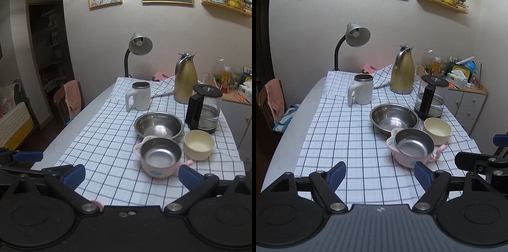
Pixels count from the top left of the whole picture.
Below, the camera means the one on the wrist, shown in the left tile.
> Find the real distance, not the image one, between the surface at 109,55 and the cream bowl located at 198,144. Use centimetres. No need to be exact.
approximately 104 cm
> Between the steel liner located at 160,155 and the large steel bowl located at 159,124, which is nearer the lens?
the steel liner
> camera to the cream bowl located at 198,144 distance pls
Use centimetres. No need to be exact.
approximately 48 cm
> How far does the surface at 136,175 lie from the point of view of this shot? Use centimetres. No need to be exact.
approximately 43 cm
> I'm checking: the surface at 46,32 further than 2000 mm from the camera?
yes
